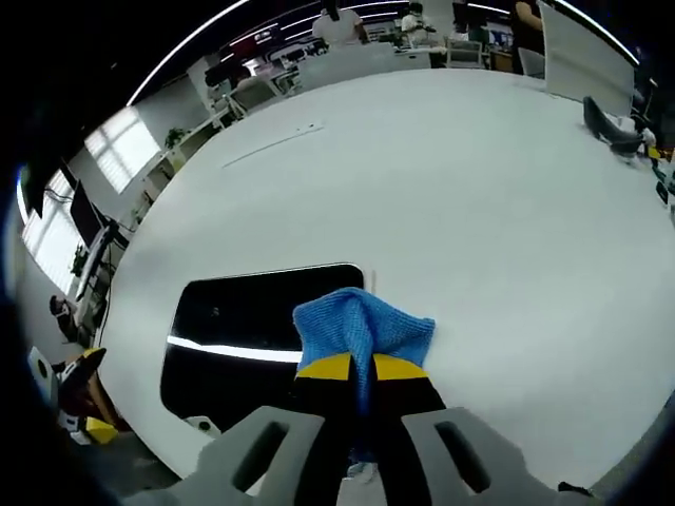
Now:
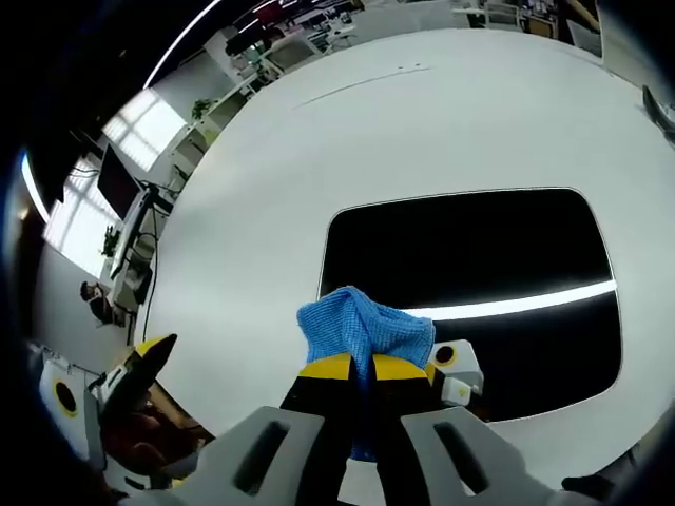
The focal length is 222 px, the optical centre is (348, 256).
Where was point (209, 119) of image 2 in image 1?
[179, 150]
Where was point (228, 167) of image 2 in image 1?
[161, 221]
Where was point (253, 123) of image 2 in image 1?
[189, 178]
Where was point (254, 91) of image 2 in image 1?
[223, 126]
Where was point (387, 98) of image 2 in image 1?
[264, 168]
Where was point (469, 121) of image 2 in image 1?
[302, 191]
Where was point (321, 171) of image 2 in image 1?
[195, 242]
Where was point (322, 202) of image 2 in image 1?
[187, 270]
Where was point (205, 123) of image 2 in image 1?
[175, 154]
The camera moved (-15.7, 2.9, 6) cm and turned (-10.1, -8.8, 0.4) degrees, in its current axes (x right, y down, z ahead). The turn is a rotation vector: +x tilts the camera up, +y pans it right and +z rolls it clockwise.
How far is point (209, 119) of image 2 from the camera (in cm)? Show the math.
Match in image 1: (179, 150)
Lens distortion: too large to triangulate
Depth by eye ≈ 250.7 cm
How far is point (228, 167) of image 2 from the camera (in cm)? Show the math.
Match in image 1: (161, 221)
Lens distortion: too large to triangulate
Depth by eye ≈ 40.5 cm
